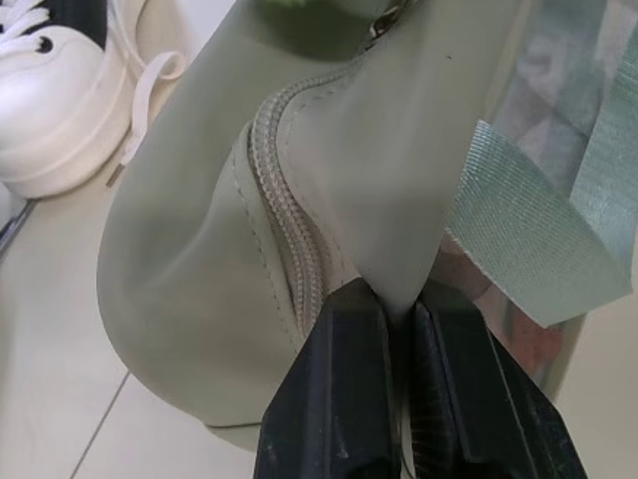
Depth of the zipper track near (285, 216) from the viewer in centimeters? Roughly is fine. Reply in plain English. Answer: Roughly 10 cm.
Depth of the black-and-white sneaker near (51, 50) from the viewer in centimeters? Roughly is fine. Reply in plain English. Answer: Roughly 35 cm.
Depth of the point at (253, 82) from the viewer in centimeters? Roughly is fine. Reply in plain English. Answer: Roughly 13 cm.
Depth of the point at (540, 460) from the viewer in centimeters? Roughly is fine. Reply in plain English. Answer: Roughly 6 cm.
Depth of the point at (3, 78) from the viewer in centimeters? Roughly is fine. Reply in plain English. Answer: Roughly 35 cm.
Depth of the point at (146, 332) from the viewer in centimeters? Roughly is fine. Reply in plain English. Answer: Roughly 12 cm.
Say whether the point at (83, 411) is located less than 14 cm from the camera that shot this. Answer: No
